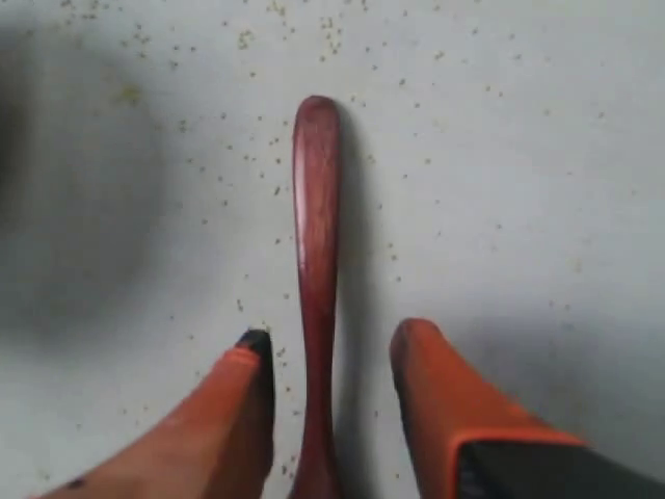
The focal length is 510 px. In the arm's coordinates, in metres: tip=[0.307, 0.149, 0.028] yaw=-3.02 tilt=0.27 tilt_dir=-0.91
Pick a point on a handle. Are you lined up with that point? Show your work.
Handle: pixel (315, 260)
Going straight down, the gripper lands at: (352, 318)
Offset right in the image: about -0.011 m
Offset up in the image: about 0.020 m
Image right, in the arm's axes = (cos(yaw), sin(yaw)) = (cos(-3.02), sin(-3.02)) = (-0.993, -0.121)
Image up, in the arm's axes = (-sin(yaw), cos(yaw)) = (0.121, -0.993)
Move = offset right * image right + offset up * image up = -0.011 * (-0.993, -0.121) + 0.020 * (0.121, -0.993) = (0.013, -0.019) m
New position = tip + move = (0.307, 0.149) + (0.013, -0.019) = (0.320, 0.130) m
Length of the move = sqrt(0.013^2 + (-0.019)^2) = 0.023 m
Lined up (within 0.02 m)? 0.023 >= 0.02, so no
